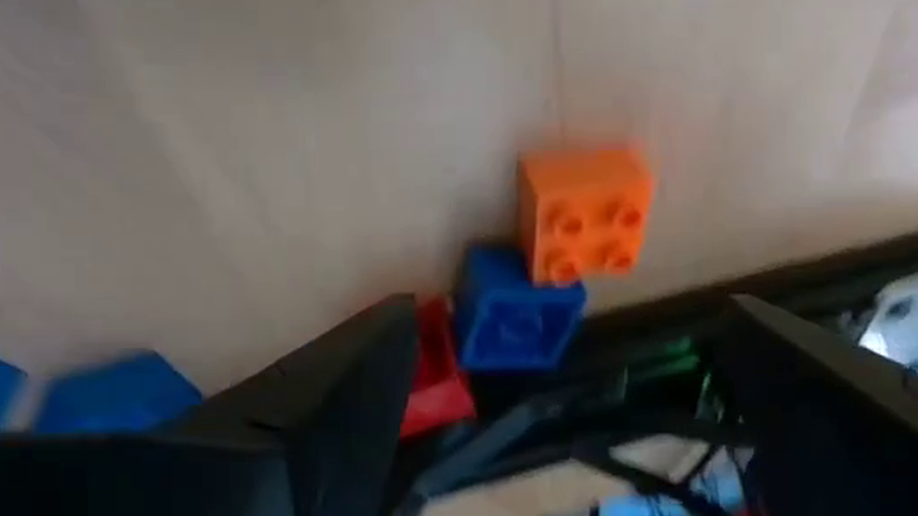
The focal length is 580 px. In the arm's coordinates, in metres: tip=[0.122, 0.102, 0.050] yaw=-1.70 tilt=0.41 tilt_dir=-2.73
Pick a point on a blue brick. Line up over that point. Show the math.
Blue brick: at (517, 317)
Spot straight below the gripper: (509, 148)
Gap right in the image ≈ -0.002 m
Gap up in the image ≈ -0.044 m
Image right, in the arm's axes = (cos(yaw), sin(yaw)) = (cos(-1.70), sin(-1.70)) = (-0.129, -0.992)
Image up, in the arm's axes = (-sin(yaw), cos(yaw)) = (0.992, -0.129)
Move = gap right × image right + gap up × image up = -0.002 × (-0.129, -0.992) + (-0.044) × (0.992, -0.129) = (-0.043, 0.008) m
New position = tip + move = (0.122, 0.102) + (-0.043, 0.008) = (0.079, 0.110) m
Distance to move = √((-0.043)² + 0.008²) = 0.044 m
Lined up before moving (within 0.02 m)? 0.044 ≥ 0.02, so no
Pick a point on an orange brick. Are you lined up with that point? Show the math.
Orange brick: at (584, 211)
Spot straight below the gripper: (509, 148)
Gap right in the image ≈ 0.016 m
Gap up in the image ≈ -0.009 m
Image right, in the arm's axes = (cos(yaw), sin(yaw)) = (cos(-1.70), sin(-1.70)) = (-0.129, -0.992)
Image up, in the arm's axes = (-sin(yaw), cos(yaw)) = (0.992, -0.129)
Move = gap right × image right + gap up × image up = 0.016 × (-0.129, -0.992) + (-0.009) × (0.992, -0.129) = (-0.011, -0.015) m
New position = tip + move = (0.122, 0.102) + (-0.011, -0.015) = (0.111, 0.087) m
Distance to move = √((-0.011)² + (-0.015)²) = 0.019 m
Lined up (within 0.02 m)? 0.019 < 0.02, so yes
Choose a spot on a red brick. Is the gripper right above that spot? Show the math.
Red brick: at (437, 373)
Spot straight below the gripper: (509, 148)
Gap right in the image ≈ -0.027 m
Gap up in the image ≈ -0.055 m
Image right, in the arm's axes = (cos(yaw), sin(yaw)) = (cos(-1.70), sin(-1.70)) = (-0.129, -0.992)
Image up, in the arm's axes = (-sin(yaw), cos(yaw)) = (0.992, -0.129)
Move = gap right × image right + gap up × image up = -0.027 × (-0.129, -0.992) + (-0.055) × (0.992, -0.129) = (-0.051, 0.034) m
New position = tip + move = (0.122, 0.102) + (-0.051, 0.034) = (0.071, 0.136) m
Distance to move = √((-0.051)² + 0.034²) = 0.061 m
Lined up (within 0.02 m)? 0.061 ≥ 0.02, so no
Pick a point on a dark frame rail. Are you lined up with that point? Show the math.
Dark frame rail: at (803, 280)
Spot straight below the gripper: (509, 148)
Gap right in the image ≈ 0.109 m
Gap up in the image ≈ -0.069 m
Image right, in the arm's axes = (cos(yaw), sin(yaw)) = (cos(-1.70), sin(-1.70)) = (-0.129, -0.992)
Image up, in the arm's axes = (-sin(yaw), cos(yaw)) = (0.992, -0.129)
Move = gap right × image right + gap up × image up = 0.109 × (-0.129, -0.992) + (-0.069) × (0.992, -0.129) = (-0.083, -0.099) m
New position = tip + move = (0.122, 0.102) + (-0.083, -0.099) = (0.039, 0.003) m
Distance to move = √((-0.083)² + (-0.099)²) = 0.129 m
Lined up (within 0.02 m)? 0.129 ≥ 0.02, so no
